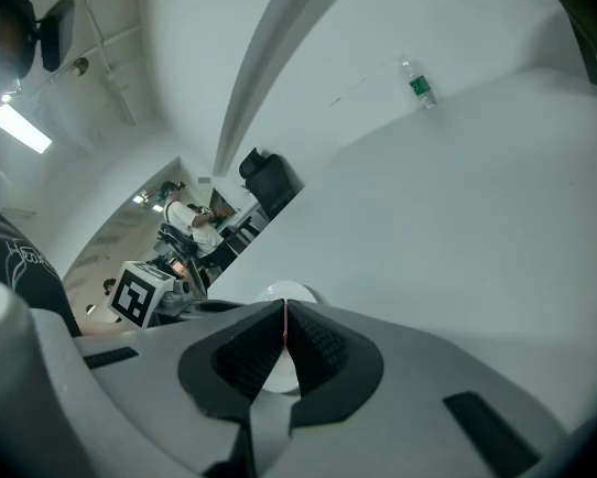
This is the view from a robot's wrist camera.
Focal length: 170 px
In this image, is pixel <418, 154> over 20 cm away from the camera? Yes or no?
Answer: Yes
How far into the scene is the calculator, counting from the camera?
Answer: Not in view
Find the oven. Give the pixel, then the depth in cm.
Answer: Not in the image
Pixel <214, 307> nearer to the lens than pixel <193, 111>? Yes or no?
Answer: Yes
